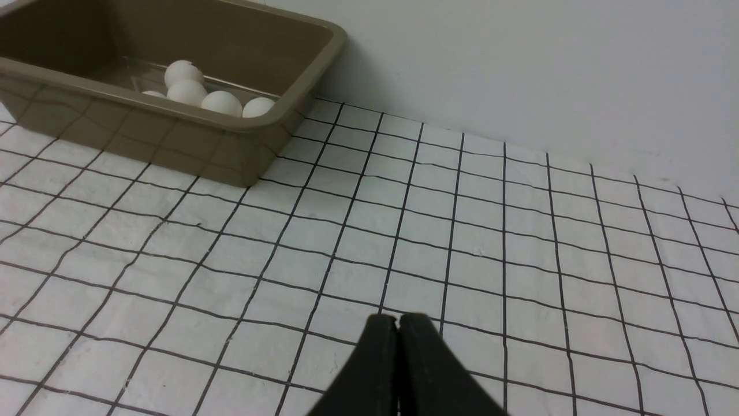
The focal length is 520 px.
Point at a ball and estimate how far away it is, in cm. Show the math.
Position in the image: (180, 71)
Edge pixels: (165, 75), (200, 70)
Apparent span = √((200 - 165)² + (75 - 70)²) = 35 px
Physical span ≈ 3.6 cm
Distance = focal length · physical span / apparent span = 520 · 3.6 / 35 = 53.5 cm
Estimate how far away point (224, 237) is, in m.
0.431
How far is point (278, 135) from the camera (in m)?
0.487
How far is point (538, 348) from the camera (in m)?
0.393
